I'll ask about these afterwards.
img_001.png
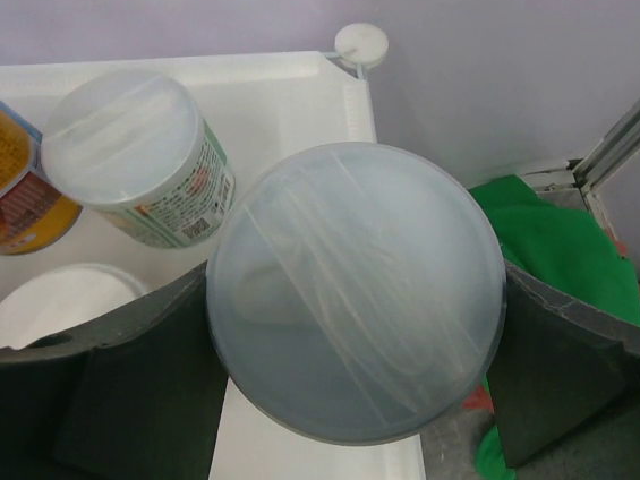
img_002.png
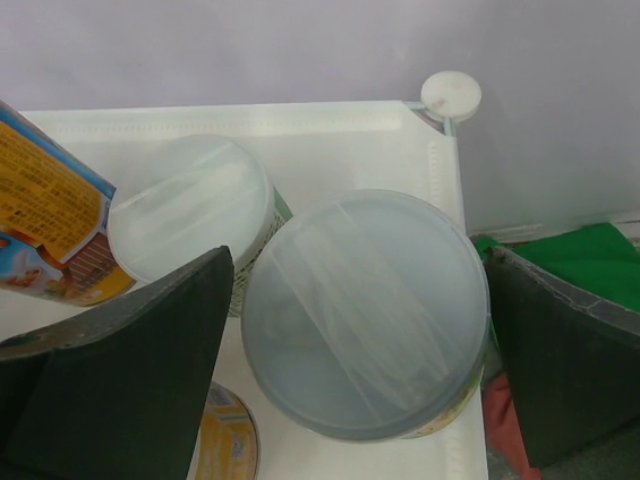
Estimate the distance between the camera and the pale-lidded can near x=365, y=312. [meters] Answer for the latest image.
0.13 meters
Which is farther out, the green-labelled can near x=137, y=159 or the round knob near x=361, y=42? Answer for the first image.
The round knob
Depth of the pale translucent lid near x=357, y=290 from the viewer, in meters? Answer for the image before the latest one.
0.11 meters
